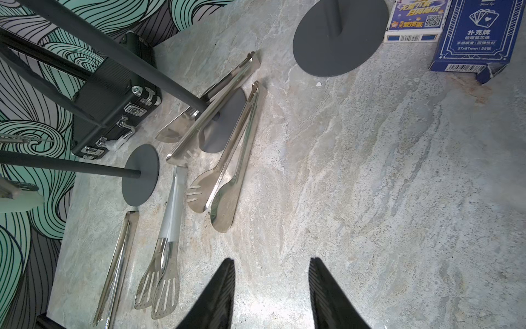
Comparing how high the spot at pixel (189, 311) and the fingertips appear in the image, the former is lower.
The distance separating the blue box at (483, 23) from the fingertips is 32.8 centimetres.
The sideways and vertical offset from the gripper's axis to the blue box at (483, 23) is 23.7 centimetres right and 12.6 centimetres up.
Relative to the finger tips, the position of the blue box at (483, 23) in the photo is higher.
